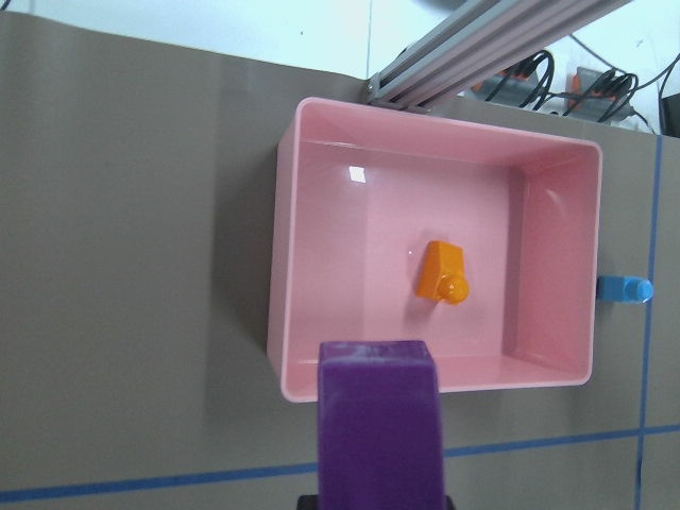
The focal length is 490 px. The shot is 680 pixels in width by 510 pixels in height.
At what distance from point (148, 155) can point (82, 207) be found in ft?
0.24

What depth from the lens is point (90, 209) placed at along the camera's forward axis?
16.96 inches

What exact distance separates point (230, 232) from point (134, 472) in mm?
233

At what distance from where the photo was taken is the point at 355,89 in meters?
0.52

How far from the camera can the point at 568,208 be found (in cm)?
51.8

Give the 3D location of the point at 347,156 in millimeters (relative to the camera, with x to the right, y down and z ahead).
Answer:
(8, -104, 510)

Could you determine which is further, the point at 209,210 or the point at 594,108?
the point at 594,108

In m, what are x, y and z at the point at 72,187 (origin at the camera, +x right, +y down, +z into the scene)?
(-0.231, -0.061, 0.426)

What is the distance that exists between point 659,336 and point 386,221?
44.3 cm

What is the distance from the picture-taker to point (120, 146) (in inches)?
17.31

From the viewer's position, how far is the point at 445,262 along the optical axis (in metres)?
0.53

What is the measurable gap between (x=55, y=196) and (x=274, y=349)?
229 millimetres

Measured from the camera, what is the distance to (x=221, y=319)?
468mm

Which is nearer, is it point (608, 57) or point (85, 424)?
point (85, 424)

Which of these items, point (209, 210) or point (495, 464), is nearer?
point (209, 210)

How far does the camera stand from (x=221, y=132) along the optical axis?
0.47 metres

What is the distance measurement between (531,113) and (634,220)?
21.5 cm

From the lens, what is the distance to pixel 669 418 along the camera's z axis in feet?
2.25

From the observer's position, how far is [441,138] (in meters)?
0.48

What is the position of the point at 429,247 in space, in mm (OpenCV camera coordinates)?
(98, -12, 545)

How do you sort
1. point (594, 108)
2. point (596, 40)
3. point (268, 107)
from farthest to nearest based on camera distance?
1. point (596, 40)
2. point (594, 108)
3. point (268, 107)

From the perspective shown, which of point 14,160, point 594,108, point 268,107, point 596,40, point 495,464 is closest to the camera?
point 14,160

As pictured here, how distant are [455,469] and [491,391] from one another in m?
0.10
